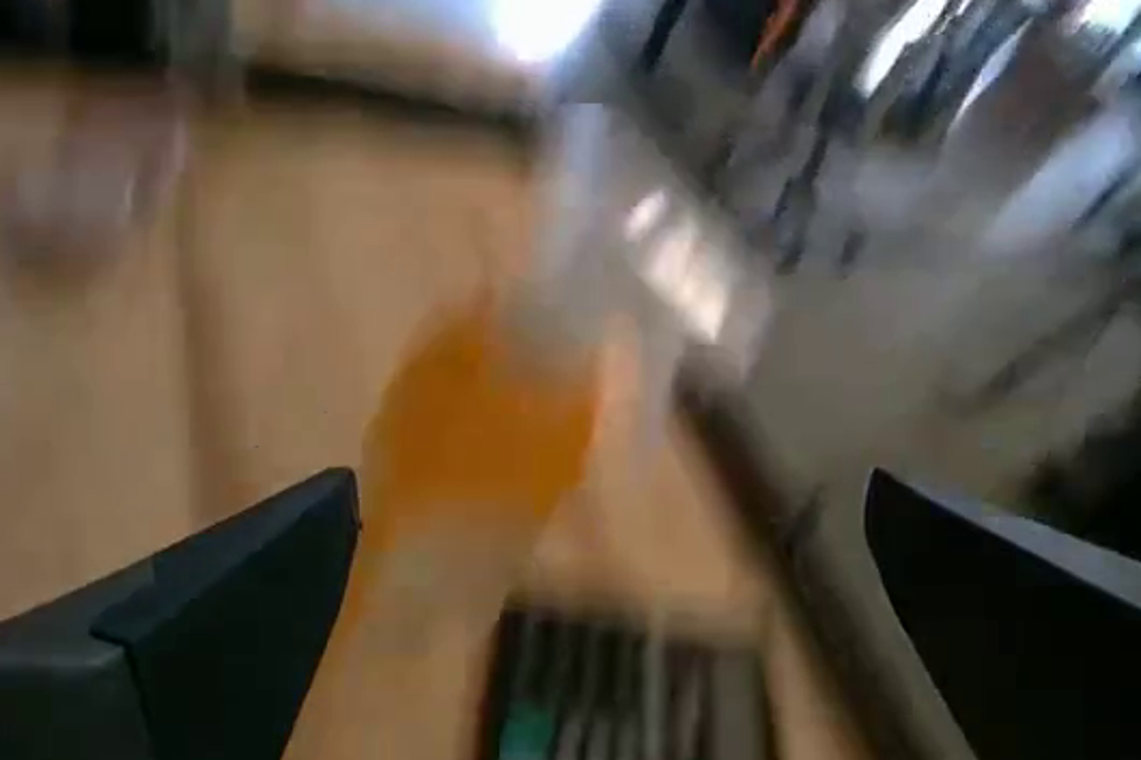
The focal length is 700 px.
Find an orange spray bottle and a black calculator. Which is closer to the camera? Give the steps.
Orange spray bottle: pixel (472, 442), depth: about 25.7 cm
Black calculator: pixel (612, 692), depth: about 35.3 cm
Comparison: 25.7 < 35.3
Closer to the camera: orange spray bottle
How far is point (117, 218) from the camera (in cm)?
38.0
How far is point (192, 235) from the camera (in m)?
0.438
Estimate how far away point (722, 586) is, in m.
0.455
